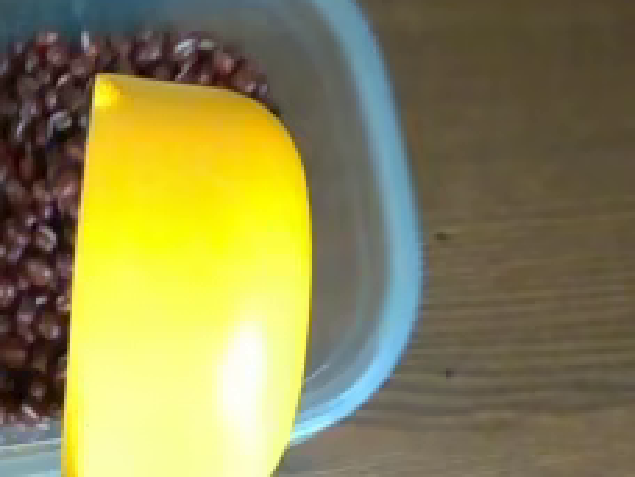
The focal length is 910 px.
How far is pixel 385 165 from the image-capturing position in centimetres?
21.3

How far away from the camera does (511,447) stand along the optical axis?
0.306 meters

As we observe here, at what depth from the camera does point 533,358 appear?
1.035 ft

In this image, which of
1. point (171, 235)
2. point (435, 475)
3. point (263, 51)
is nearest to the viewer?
point (171, 235)

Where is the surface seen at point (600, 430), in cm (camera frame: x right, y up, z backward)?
(8.7, -6.2, -32.2)

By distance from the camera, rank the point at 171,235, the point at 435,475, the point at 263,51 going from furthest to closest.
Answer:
the point at 435,475 → the point at 263,51 → the point at 171,235

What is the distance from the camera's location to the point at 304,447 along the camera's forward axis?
0.896 feet

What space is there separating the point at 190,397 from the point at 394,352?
0.366 ft

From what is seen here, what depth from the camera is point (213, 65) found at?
0.748 ft

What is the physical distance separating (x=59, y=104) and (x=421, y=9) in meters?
0.152

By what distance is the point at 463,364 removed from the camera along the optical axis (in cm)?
30.3

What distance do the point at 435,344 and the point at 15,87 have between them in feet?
0.518

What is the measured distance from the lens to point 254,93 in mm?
231

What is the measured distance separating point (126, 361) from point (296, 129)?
0.474 ft

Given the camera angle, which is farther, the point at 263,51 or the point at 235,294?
the point at 263,51

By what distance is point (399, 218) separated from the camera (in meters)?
0.210

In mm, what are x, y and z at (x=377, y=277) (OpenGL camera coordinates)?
(12, -9, -208)

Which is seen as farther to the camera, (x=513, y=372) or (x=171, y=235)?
(x=513, y=372)

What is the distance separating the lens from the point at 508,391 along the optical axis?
309 millimetres

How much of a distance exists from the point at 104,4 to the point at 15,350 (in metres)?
0.083

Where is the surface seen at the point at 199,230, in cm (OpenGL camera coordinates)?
(-1.3, 0.1, -9.6)

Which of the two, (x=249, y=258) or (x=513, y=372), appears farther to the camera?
(x=513, y=372)
